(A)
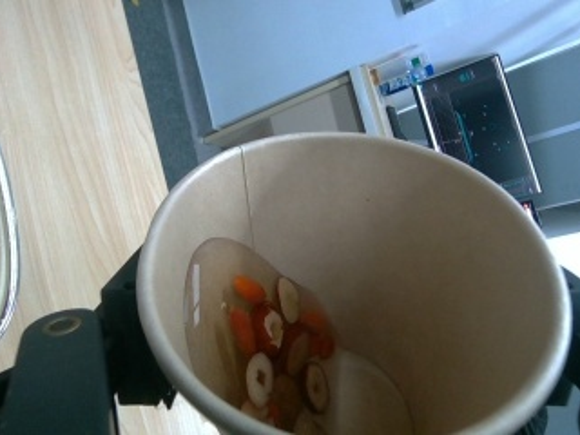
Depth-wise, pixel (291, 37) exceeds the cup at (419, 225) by one hundred forty centimetres.
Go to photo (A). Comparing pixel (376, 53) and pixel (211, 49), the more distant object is pixel (211, 49).
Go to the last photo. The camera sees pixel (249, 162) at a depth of ten centimetres.
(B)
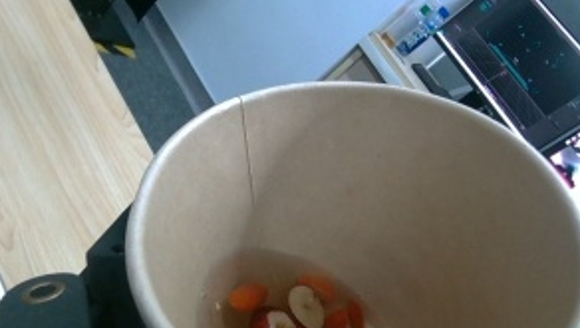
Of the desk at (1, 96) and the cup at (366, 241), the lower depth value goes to the cup.
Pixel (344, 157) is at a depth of eleven centimetres.
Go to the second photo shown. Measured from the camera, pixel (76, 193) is forty centimetres away.
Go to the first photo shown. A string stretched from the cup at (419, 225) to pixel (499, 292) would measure three centimetres.
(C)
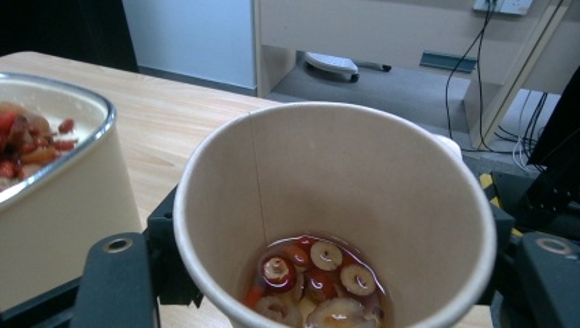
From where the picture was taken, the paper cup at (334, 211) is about thirteen centimetres away.
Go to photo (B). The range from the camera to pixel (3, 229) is thirty-three centimetres.
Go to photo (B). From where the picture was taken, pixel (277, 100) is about ten centimetres away.
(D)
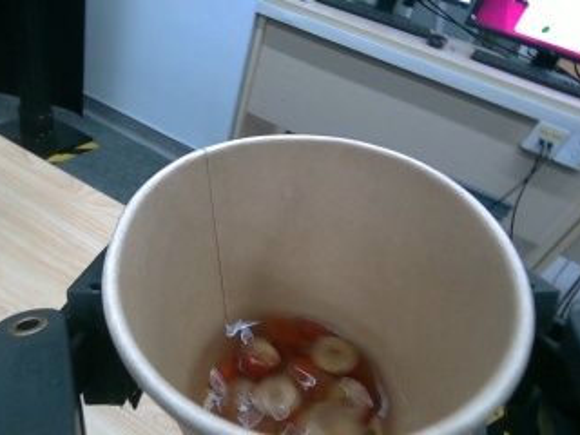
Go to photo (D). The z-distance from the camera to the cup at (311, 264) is thirteen centimetres.
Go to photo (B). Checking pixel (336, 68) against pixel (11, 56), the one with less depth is pixel (11, 56).
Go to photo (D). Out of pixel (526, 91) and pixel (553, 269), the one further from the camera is pixel (553, 269).
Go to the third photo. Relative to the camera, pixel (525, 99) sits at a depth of one hundred forty-five centimetres.
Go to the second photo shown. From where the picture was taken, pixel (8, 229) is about thirty-four centimetres away.
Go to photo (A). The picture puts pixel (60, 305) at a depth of thirty-two centimetres.
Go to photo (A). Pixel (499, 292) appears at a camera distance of eight centimetres.
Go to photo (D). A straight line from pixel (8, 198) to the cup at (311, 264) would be forty-five centimetres long.
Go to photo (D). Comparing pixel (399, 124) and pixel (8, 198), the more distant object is pixel (399, 124).
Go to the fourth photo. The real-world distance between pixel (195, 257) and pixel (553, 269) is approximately one hundred seventy-one centimetres.
